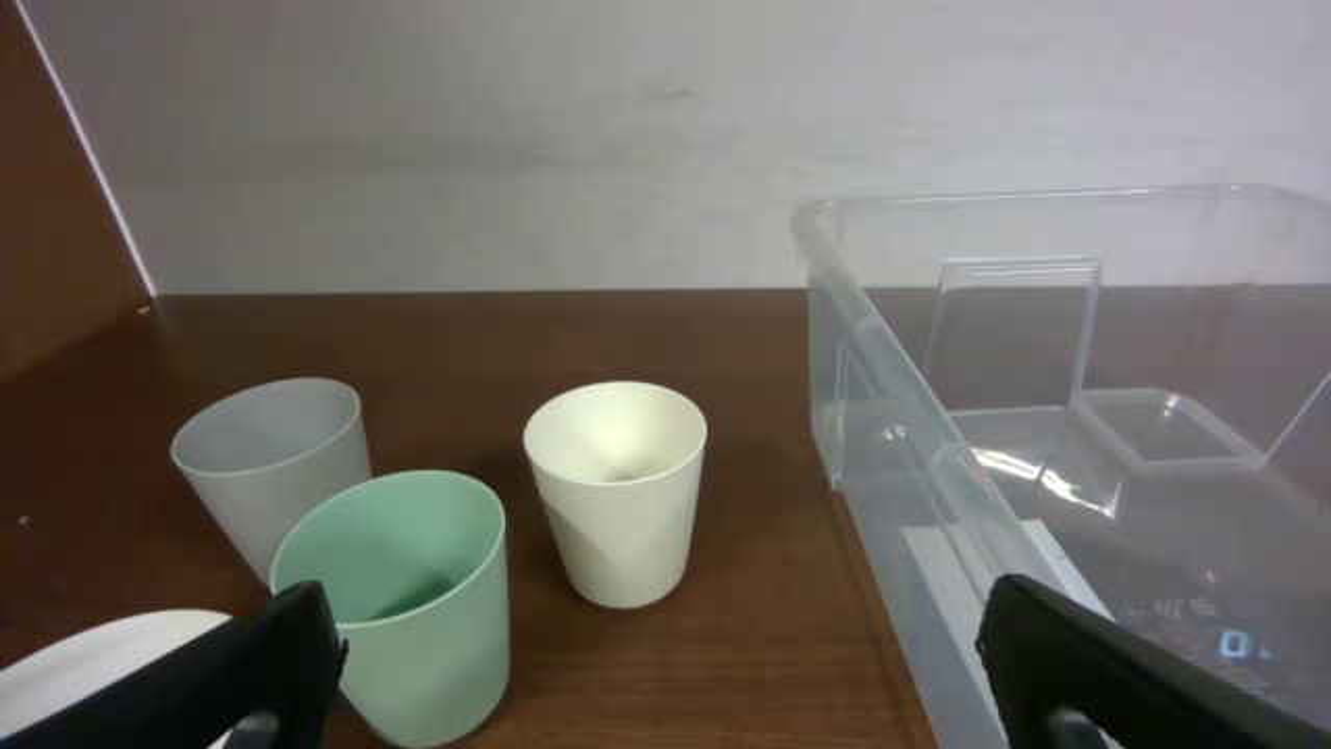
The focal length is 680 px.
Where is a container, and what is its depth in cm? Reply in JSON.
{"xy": [1069, 340], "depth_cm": 41.5}
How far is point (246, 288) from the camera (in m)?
0.667
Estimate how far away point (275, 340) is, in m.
0.579
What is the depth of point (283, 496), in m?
0.284
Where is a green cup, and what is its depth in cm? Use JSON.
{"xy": [400, 544], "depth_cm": 27.7}
